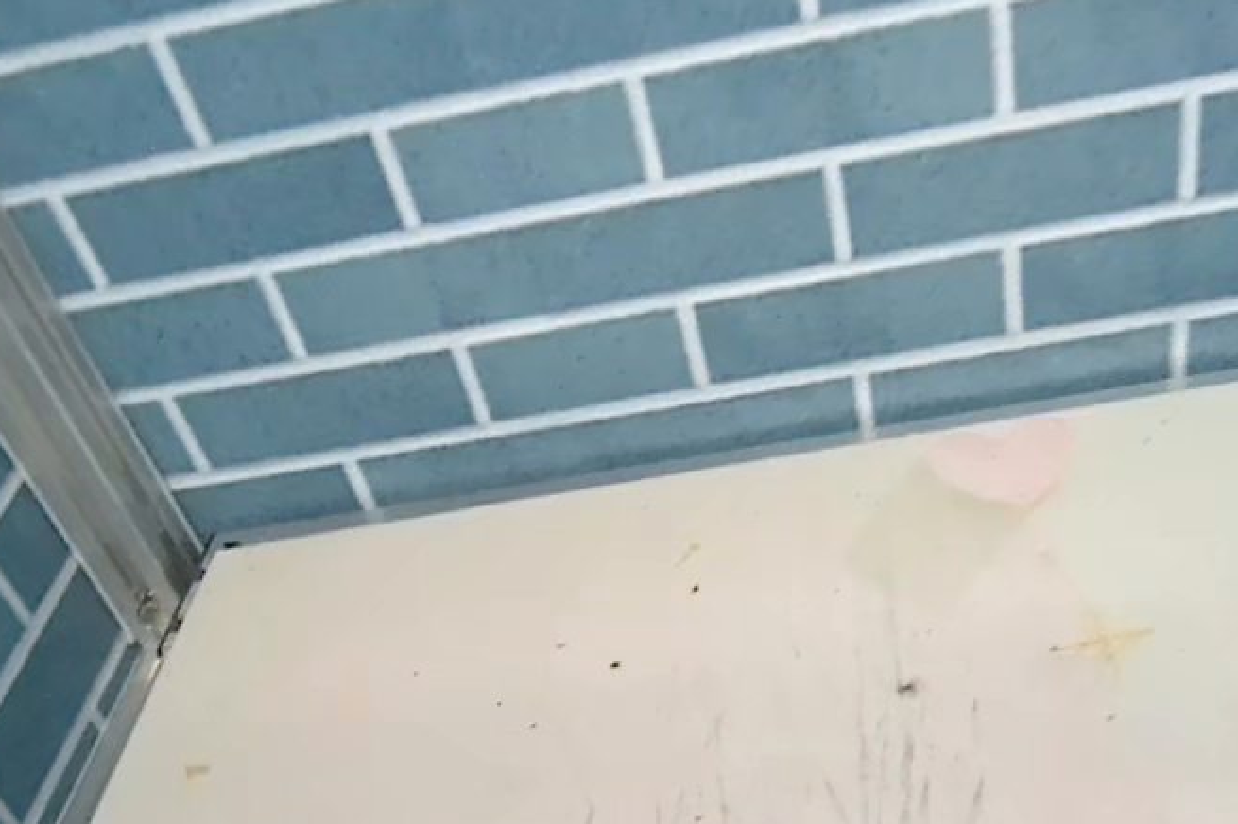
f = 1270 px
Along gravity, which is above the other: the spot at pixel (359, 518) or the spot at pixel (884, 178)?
The spot at pixel (884, 178)

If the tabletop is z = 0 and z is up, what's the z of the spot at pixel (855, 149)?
9.6 cm

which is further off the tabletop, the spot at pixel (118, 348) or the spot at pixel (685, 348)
The spot at pixel (118, 348)

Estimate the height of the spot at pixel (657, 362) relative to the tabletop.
3.4 cm

